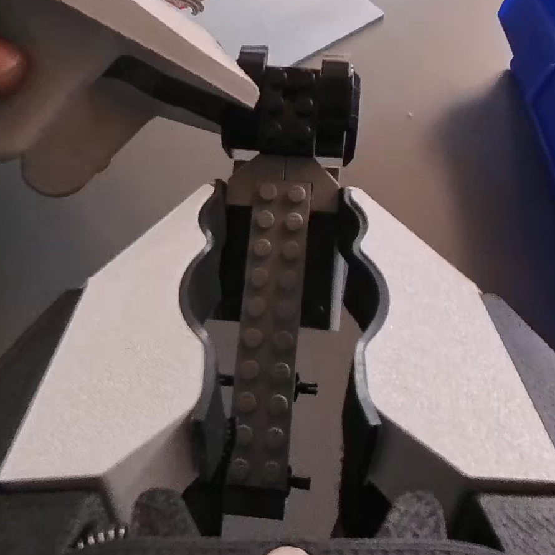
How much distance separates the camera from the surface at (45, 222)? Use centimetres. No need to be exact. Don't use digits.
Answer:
twenty centimetres
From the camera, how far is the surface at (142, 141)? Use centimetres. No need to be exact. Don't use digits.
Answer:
twenty-two centimetres
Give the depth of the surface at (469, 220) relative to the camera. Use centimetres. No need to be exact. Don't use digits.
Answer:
twenty-three centimetres
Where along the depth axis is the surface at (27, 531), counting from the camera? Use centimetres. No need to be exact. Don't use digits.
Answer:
six centimetres
